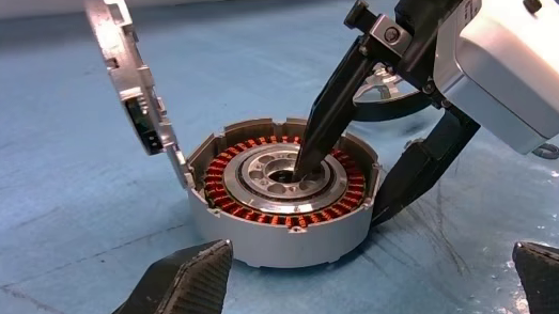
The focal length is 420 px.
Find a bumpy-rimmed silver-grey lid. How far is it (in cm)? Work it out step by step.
Pixel: (125, 75)
Edges: (111, 82), (149, 68)
Size in the image = sqrt((149 - 111)**2 + (82 - 68)**2) = 40 px
Real size ~ 1.2 cm
Depth = focal length * real size / size in the image = 420 * 1.2 / 40 = 12.6 cm
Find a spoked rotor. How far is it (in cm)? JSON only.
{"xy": [261, 177], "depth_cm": 19.9}
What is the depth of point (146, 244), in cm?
19.3
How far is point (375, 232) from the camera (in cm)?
21.5
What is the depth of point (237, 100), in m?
0.326
